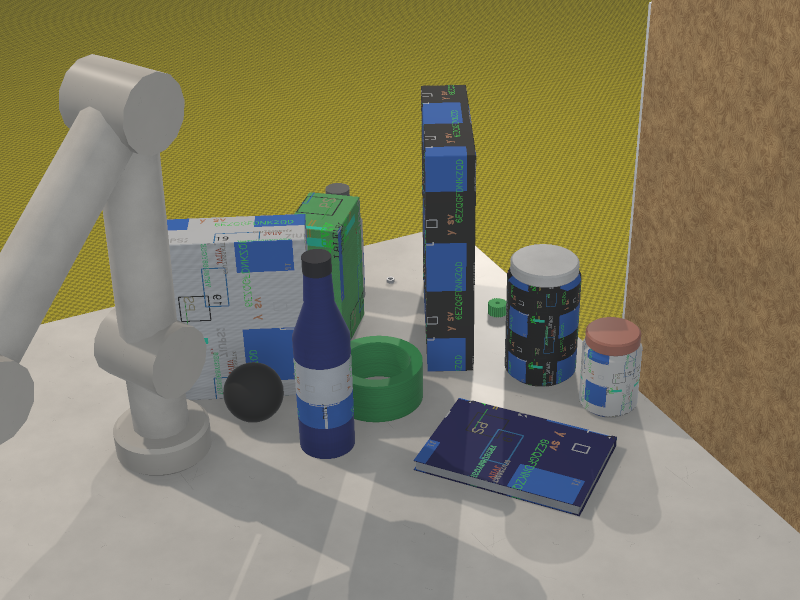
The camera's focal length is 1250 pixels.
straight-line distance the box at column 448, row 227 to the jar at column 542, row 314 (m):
0.14
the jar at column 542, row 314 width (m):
0.08
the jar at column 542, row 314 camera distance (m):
1.38
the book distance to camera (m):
1.31
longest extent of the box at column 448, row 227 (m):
0.34
